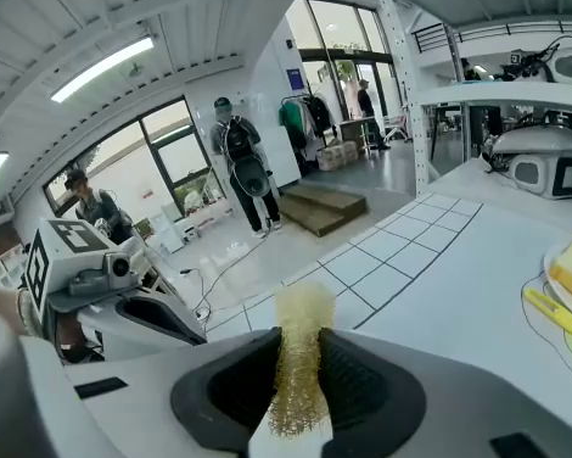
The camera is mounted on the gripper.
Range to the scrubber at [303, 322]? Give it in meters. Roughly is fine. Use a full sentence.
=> Judging by eye, the scrubber at [303, 322] is 0.1 m from the camera.
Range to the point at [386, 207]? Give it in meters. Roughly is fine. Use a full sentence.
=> Judging by eye, the point at [386, 207] is 1.7 m from the camera.
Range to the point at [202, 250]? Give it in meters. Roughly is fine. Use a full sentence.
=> Judging by eye, the point at [202, 250] is 2.7 m from the camera.
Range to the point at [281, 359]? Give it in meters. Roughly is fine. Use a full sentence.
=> Judging by eye, the point at [281, 359] is 0.1 m from the camera.
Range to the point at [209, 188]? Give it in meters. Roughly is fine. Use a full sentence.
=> Judging by eye, the point at [209, 188] is 3.5 m from the camera.
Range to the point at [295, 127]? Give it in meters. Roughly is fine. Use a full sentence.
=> Judging by eye, the point at [295, 127] is 3.2 m from the camera.
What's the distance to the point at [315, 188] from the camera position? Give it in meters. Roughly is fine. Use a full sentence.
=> The distance from the camera to the point at [315, 188] is 2.7 m.
